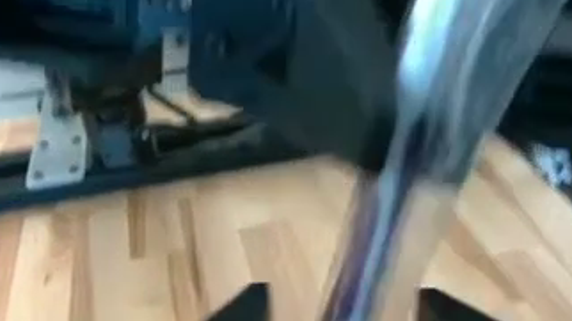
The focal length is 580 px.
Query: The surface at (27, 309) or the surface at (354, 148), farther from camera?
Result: The surface at (27, 309).
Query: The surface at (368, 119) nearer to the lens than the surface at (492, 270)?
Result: Yep.
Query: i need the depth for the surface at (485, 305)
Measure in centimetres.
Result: 38.9 centimeters.
